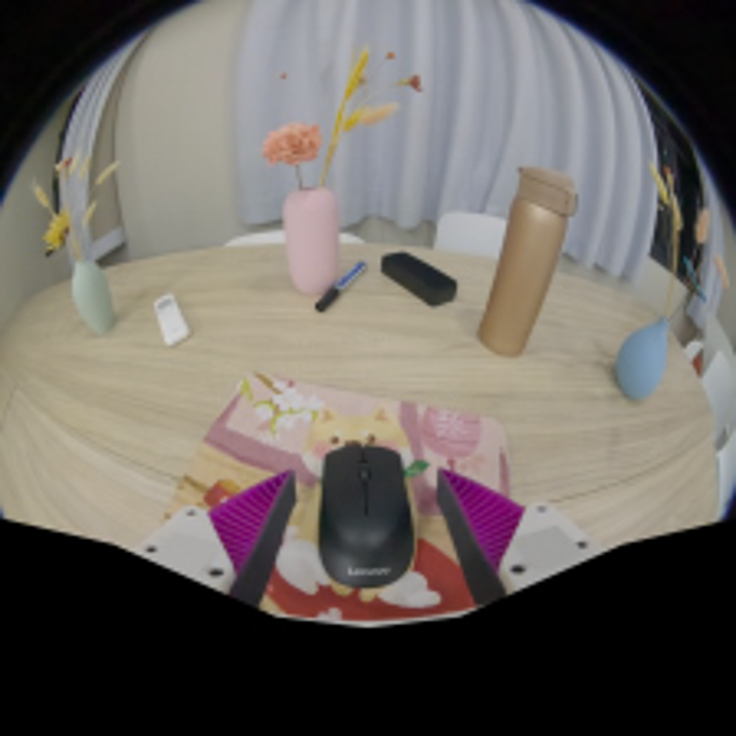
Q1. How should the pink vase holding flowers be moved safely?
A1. Grip its body gently and keep it upright.

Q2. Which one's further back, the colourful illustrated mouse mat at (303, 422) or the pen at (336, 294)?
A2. the pen

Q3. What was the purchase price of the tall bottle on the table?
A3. The photo cannot show that.

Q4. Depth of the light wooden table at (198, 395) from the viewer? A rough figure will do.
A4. 0.25 meters

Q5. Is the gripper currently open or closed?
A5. It is open.

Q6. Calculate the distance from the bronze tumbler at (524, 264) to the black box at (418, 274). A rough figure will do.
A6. 0.17 meters

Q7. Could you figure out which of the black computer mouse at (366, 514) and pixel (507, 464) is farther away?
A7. pixel (507, 464)

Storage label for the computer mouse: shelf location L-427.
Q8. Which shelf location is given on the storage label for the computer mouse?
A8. L-427

